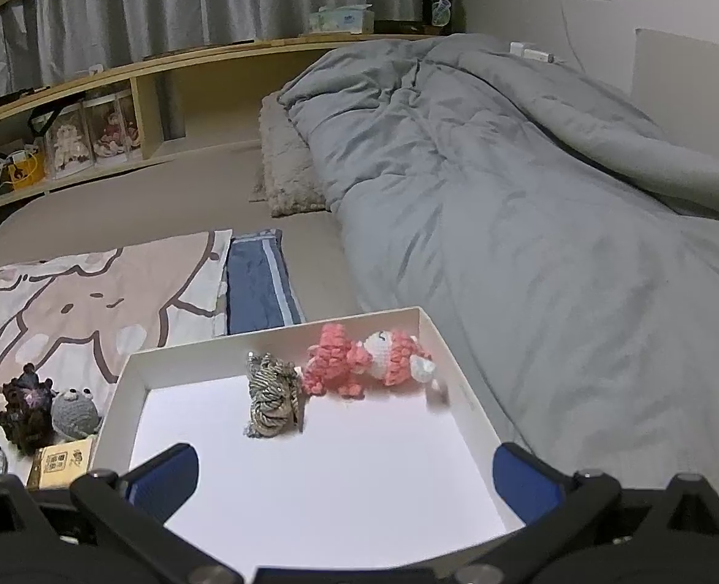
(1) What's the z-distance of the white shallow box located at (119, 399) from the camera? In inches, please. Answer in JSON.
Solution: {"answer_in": 15.1}
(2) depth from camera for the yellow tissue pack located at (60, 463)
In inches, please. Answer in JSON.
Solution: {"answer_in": 13.0}
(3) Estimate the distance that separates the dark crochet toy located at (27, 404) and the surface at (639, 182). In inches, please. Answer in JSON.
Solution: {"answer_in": 31.1}
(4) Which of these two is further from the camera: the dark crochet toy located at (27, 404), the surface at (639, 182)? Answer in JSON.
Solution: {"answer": "surface at (639, 182)"}
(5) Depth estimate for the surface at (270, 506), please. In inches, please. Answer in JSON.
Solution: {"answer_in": 12.9}
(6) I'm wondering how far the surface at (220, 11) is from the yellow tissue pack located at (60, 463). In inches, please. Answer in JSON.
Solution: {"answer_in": 56.0}
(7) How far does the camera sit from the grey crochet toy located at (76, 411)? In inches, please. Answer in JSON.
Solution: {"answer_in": 14.8}
